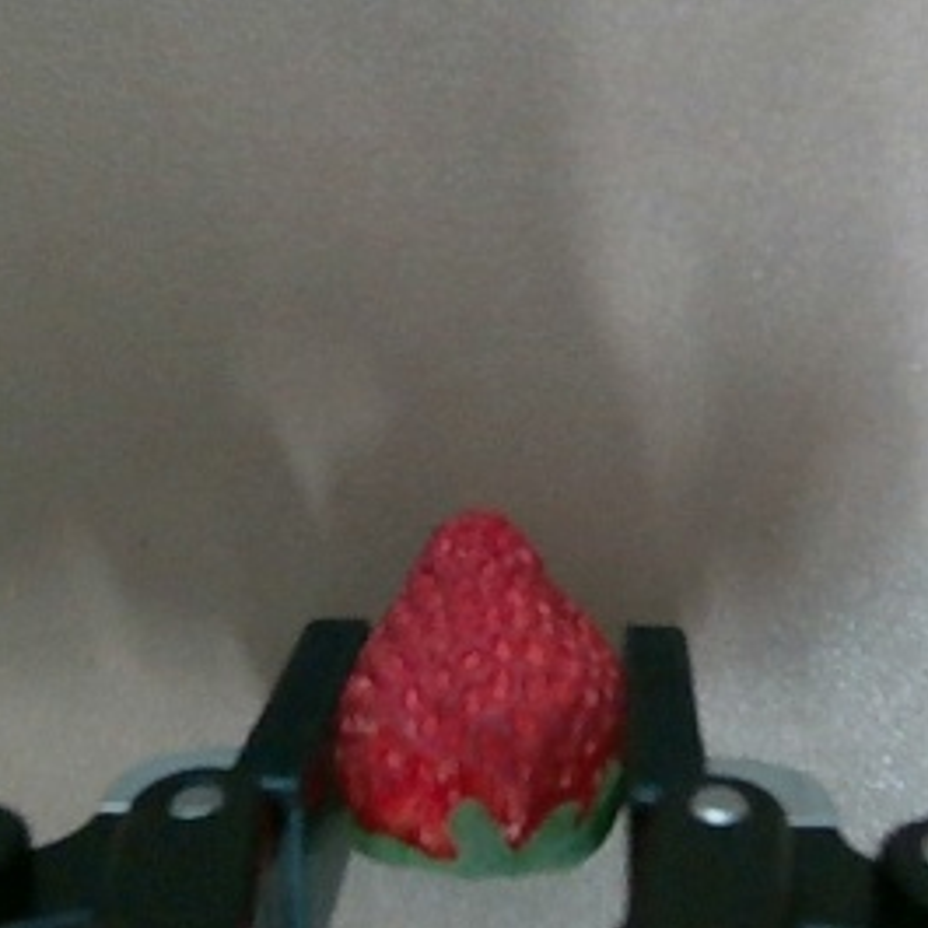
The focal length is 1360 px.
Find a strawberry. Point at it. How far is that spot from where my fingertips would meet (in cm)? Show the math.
Where the fingertips would meet: pixel (496, 805), depth ≈ 16.4 cm
Strawberry: pixel (481, 712), depth ≈ 12.5 cm
Forward = object depth - fingertip depth = 12.5 - 16.4 = -3.9 cm
Right of the fingertips ≈ 0.1 cm
Down from the fingertips ≈ -2.3 cm
Total distance = sqrt(forward^2 + right^2 + down^2) = sqrt((-3.9)^2 + 0.1^2 + (-2.3)^2) = 4.5 cm
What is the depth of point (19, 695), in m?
0.155
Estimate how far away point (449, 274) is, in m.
0.149
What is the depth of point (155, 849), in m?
0.109
